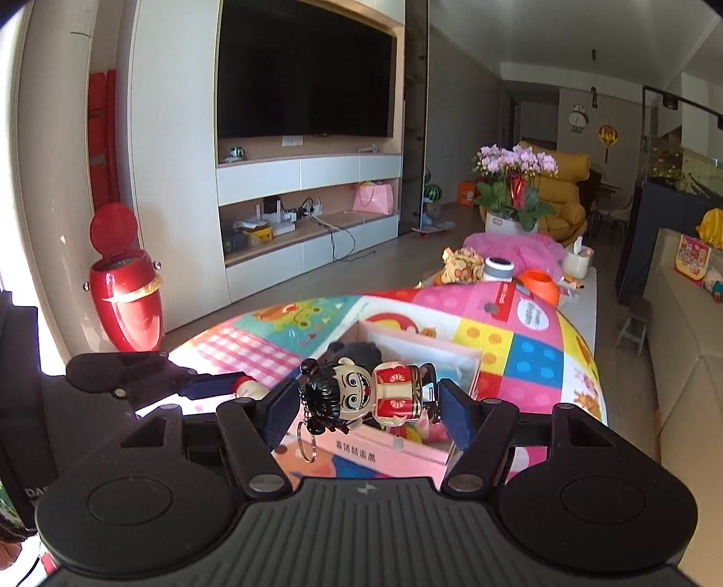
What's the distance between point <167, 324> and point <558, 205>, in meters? 2.648 meters
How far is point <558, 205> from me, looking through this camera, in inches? 84.0 inches
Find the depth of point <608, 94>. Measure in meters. 3.325 meters
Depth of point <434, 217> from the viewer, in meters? 3.437 meters
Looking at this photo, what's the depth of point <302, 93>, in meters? 1.767 meters
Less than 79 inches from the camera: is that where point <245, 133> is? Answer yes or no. Yes
